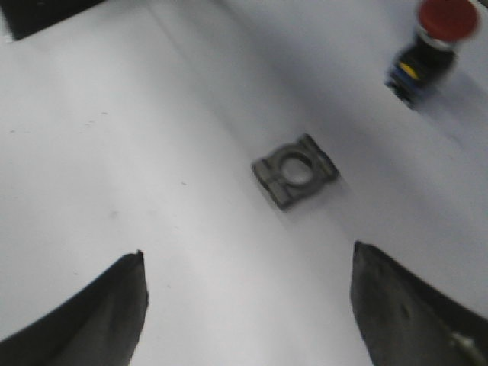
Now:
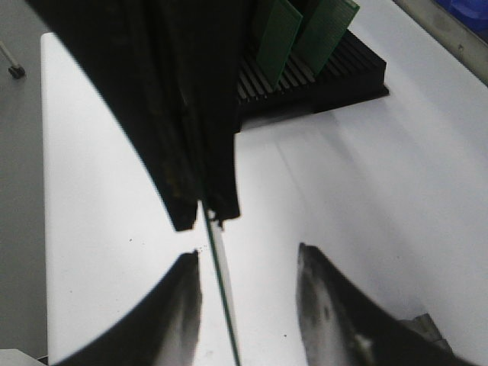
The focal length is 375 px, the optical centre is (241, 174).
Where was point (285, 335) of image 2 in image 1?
[184, 183]
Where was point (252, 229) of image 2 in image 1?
[140, 97]
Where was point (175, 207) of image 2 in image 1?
moved
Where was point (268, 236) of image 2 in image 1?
[158, 100]
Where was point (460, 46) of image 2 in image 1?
out of view
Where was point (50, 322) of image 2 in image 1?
out of view
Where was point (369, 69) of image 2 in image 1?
out of view
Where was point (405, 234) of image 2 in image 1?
[291, 71]
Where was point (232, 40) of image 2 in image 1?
moved
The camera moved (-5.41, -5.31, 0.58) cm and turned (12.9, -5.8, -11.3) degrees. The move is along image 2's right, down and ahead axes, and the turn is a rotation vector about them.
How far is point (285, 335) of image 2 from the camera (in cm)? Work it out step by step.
Same point in image 1: (184, 183)
Lens distortion: small
With the camera's turn undone = (184, 183) rotated by (-12.9, 5.8, 11.3) degrees = (212, 260)
Shift in y = 260 - 335 = -75 px
Pixels from centre = 260 - 174 = 86 px
Depth = (focal length * move down - pixels from centre * move ahead) / shift = (375 * (-5.31) - 86 * 0.58) / (-75) = (-1991.25 - 49.88) / (-75) = -2041.13 / (-75) = 27.2 cm
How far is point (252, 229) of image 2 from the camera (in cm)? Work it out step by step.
Same point in image 1: (140, 97)
Lens distortion: small
With the camera's turn undone = (140, 97) rotated by (-12.9, 5.8, 11.3) degrees = (190, 169)
Shift in x = 190 - 252 = -62 px
Pixels from centre = 190 - 241 = -51 px
Depth = (focal length * move right - pixels from centre * move ahead) / shift = (375 * (-5.41) - (-51) * 0.58) / (-62) = (-2028.75 - (-29.58)) / (-62) = -1999.17 / (-62) = 32.2 cm
